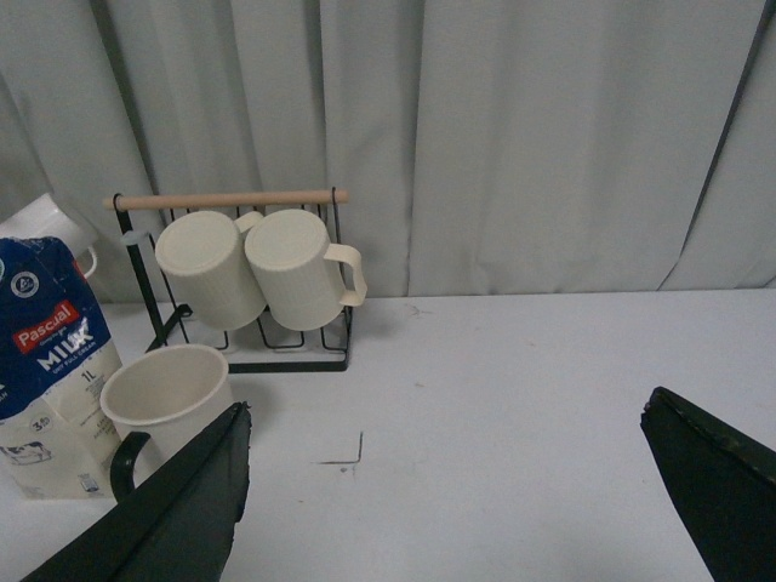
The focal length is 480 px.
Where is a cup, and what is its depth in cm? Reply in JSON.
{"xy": [292, 255], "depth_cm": 41.6}
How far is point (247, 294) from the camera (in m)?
0.451
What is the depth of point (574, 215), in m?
0.554
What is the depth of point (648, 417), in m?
0.100
